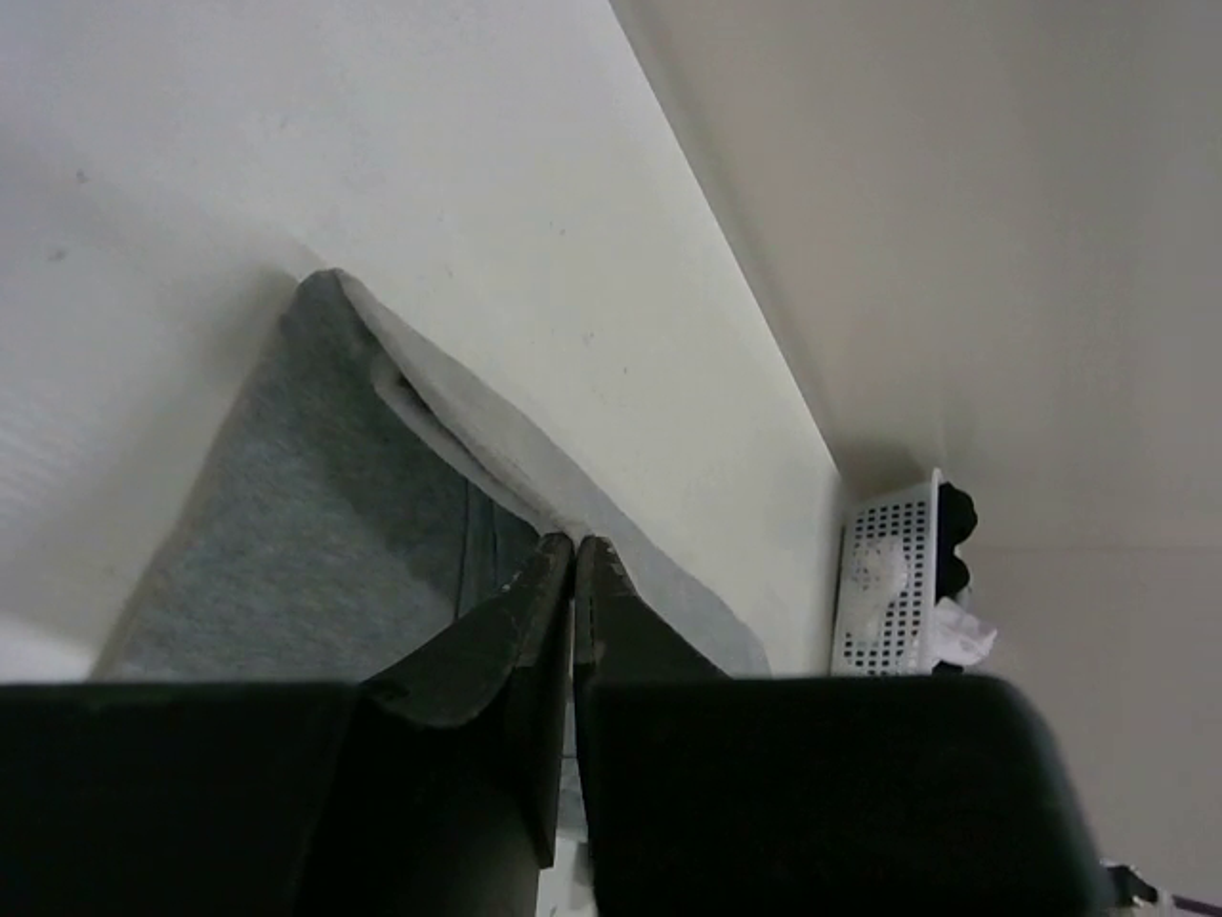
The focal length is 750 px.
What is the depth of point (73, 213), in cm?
20.2
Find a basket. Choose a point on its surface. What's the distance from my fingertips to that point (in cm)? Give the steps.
Where the fingertips would meet: pixel (573, 552), depth ≈ 14.9 cm
Basket: pixel (888, 648), depth ≈ 73.5 cm
Forward = object depth - fingertip depth = 73.5 - 14.9 = 58.6 cm
Right of the fingertips ≈ 29.4 cm
Down from the fingertips ≈ 16.1 cm
Straight-line distance = √(forward² + right² + down²) = √(58.6² + 29.4² + 16.1²) = 67.5 cm
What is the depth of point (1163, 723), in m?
0.786
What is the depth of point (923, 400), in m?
0.757
